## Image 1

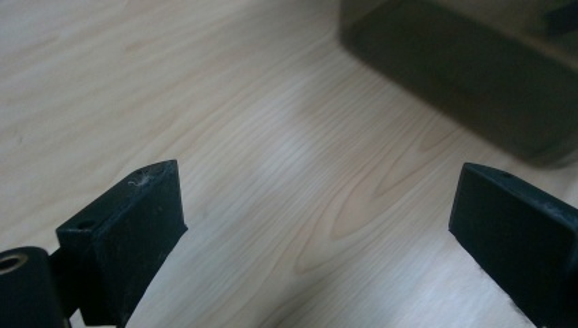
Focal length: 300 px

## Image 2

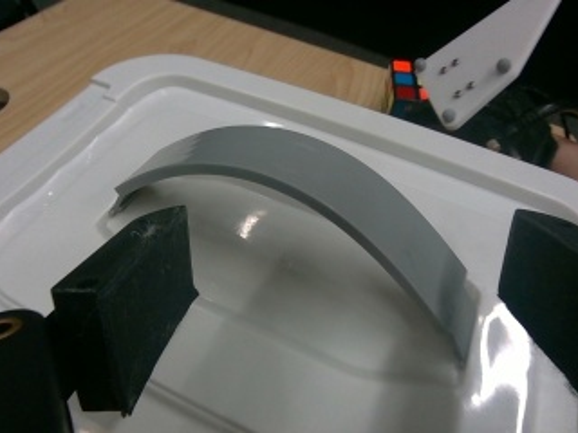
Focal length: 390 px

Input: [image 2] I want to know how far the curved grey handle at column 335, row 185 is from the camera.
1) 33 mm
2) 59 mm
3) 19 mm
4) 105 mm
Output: 4
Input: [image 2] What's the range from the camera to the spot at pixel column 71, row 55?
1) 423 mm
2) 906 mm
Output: 1
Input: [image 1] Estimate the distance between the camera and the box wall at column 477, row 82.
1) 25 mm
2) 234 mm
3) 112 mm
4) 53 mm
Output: 2
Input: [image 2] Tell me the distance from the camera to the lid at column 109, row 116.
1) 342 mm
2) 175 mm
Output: 2
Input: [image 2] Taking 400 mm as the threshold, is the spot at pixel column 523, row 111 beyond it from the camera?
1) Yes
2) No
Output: 2
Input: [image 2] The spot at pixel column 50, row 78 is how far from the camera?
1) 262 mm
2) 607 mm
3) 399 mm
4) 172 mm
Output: 3
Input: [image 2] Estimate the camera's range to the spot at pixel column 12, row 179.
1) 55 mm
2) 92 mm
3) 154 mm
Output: 3
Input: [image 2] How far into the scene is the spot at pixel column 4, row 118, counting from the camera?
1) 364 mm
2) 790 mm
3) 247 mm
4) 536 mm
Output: 1
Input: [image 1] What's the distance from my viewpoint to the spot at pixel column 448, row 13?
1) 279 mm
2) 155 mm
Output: 1
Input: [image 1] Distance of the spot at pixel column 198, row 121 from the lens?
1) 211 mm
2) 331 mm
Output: 1
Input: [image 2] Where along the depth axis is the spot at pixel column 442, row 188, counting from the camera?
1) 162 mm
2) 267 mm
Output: 1
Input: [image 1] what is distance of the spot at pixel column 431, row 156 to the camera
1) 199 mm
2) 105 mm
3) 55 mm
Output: 1
